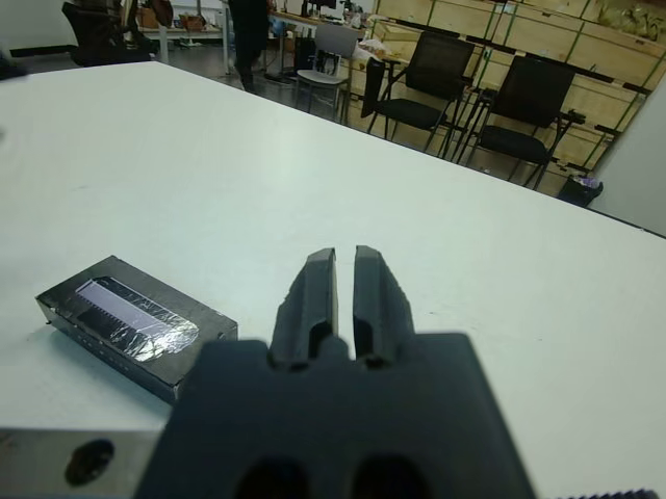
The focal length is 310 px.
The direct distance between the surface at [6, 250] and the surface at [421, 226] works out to 1.3 ft.
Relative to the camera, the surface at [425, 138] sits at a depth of 8.0 ft.
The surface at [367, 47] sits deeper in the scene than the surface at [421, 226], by 6.3 ft.
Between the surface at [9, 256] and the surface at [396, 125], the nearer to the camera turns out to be the surface at [9, 256].
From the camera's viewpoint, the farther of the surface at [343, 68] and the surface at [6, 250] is the surface at [343, 68].
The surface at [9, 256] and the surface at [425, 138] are 8.4 ft apart.
